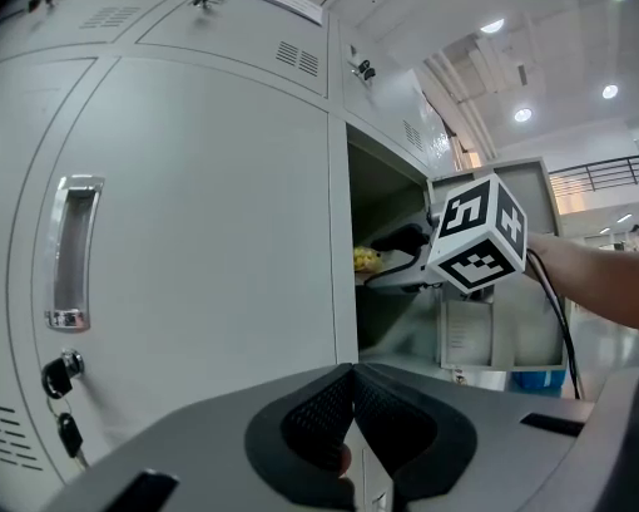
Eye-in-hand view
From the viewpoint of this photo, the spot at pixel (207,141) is 14 cm away.
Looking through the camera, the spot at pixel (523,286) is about 22 cm away.
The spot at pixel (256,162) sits 16 cm from the camera.
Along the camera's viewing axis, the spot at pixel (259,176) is 16 cm out.
